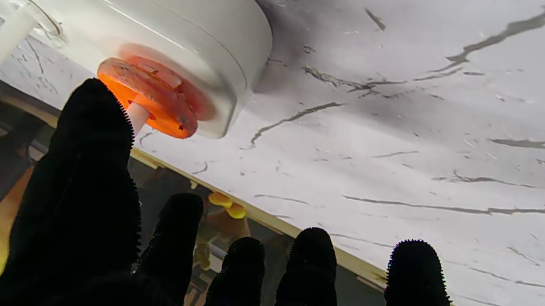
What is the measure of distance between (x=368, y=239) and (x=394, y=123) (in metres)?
0.19

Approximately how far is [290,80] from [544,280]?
189 millimetres

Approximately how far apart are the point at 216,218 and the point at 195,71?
61.8 cm

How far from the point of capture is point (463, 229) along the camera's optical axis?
0.677 feet

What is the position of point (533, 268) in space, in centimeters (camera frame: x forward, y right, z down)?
(20.6, 14.2, 6.4)

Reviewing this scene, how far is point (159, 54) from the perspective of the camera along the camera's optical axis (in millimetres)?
119

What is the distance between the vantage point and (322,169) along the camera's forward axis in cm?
23.0

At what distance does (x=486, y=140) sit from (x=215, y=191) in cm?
63.1

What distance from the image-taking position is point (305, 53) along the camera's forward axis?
0.449 feet

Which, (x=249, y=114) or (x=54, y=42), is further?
(x=249, y=114)

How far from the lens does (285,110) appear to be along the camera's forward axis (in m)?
0.18

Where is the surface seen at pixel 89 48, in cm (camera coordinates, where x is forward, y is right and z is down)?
(14.5, -8.7, -5.0)

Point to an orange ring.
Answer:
(148,97)

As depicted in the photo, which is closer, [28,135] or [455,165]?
[455,165]

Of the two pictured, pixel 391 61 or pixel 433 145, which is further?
pixel 433 145

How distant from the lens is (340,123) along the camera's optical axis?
0.17 metres

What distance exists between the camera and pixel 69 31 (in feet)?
0.45

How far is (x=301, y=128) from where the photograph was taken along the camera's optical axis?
193 millimetres
